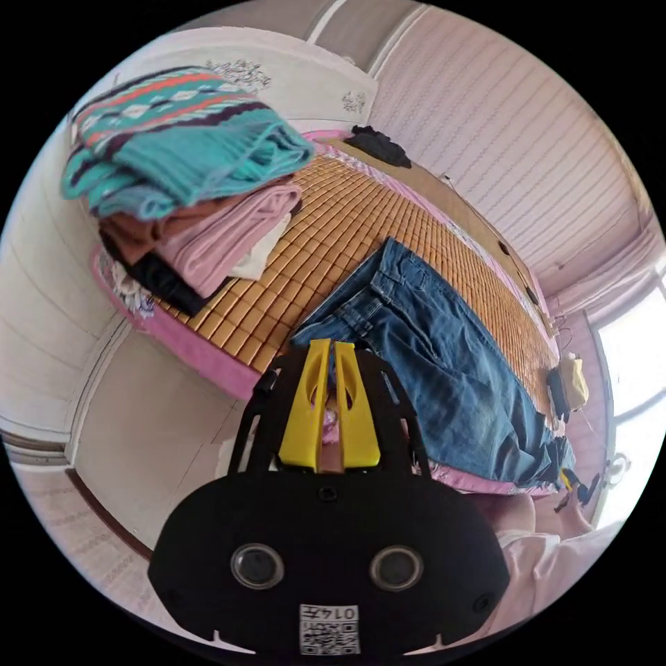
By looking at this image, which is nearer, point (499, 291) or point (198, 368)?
point (198, 368)

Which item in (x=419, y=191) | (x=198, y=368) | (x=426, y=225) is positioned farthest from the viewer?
(x=419, y=191)

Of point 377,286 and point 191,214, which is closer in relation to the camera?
point 191,214

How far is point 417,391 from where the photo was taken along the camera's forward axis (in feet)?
0.94

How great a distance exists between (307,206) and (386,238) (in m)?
0.20

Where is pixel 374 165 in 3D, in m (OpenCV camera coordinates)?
(0.187, -0.812, 0.682)

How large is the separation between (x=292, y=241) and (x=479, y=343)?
1.543 feet

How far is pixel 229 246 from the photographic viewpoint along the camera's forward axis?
0.641 ft

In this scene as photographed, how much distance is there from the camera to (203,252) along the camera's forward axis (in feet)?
0.54

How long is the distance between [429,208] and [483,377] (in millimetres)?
699

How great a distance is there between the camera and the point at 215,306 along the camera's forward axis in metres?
0.24

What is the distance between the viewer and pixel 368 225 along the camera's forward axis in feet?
1.38

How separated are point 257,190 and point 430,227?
0.59 metres

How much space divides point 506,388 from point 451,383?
0.886 feet

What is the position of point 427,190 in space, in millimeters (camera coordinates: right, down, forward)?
(486, -781, 774)

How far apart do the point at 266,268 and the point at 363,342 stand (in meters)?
0.19

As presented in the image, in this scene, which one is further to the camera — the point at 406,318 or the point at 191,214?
the point at 406,318

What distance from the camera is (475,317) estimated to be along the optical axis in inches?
16.60

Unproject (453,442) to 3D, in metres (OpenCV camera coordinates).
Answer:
(0.207, 0.180, 0.276)

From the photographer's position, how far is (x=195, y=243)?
0.486ft

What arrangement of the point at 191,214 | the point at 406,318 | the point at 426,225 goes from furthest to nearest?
1. the point at 426,225
2. the point at 406,318
3. the point at 191,214

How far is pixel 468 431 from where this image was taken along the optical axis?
0.952ft

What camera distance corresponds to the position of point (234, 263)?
8.29 inches
